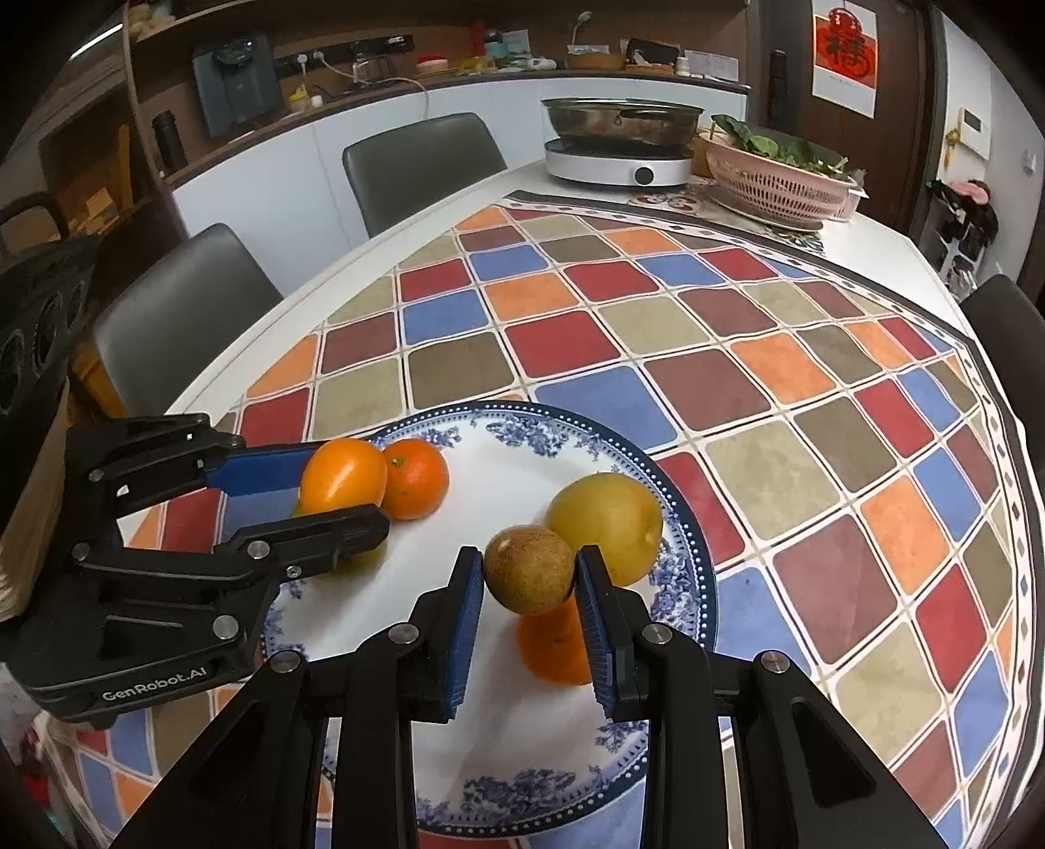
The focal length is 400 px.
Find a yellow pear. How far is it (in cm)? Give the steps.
Location: (605, 526)
Endpoints: (567, 486), (658, 556)
Size in the image = √((658 - 567)² + (556 - 486)²) = 115 px
Real size ≈ 4.5 cm
Depth = focal length × real size / size in the image = 400 × 4.5 / 115 = 15.7 cm
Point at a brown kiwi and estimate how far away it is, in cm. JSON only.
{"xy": [530, 569], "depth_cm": 10.3}
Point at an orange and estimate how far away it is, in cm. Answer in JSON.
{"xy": [343, 473], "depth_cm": 12.7}
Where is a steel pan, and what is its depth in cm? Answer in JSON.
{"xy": [612, 123], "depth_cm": 41.3}
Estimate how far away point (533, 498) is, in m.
0.198
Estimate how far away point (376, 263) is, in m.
0.407
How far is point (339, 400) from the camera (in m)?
0.267
